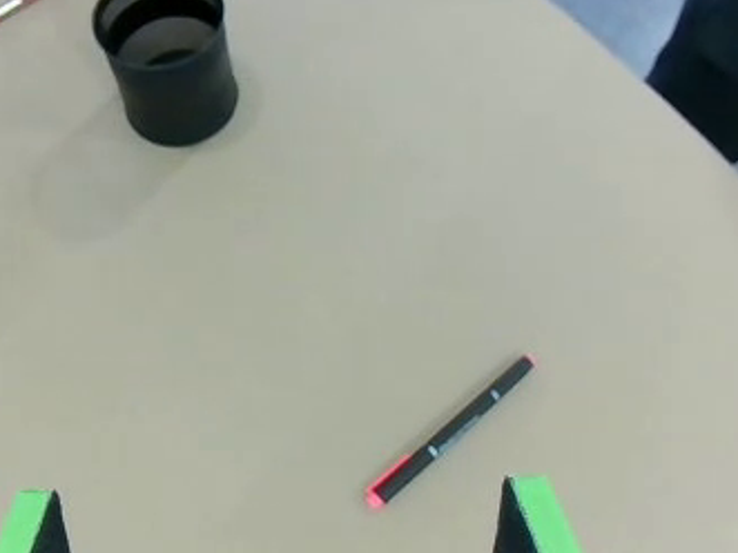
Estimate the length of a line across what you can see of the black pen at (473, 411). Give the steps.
True size ≈ 13.4 cm
Edge pixels: (369, 503), (532, 360)
Size in pixels = √((532 - 369)² + (503 - 360)²) = 217 px
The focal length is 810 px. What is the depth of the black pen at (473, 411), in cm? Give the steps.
Depth = focal length · true size / size in pixels = 810 · 13.4 / 217 = 50.0 cm
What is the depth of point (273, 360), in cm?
50.3
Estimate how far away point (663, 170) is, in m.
0.53
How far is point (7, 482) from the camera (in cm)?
48.4
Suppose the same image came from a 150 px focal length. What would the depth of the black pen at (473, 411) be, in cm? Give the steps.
Depth = focal length · true size / size in pixels = 150 · 13.4 / 217 = 9.3 cm
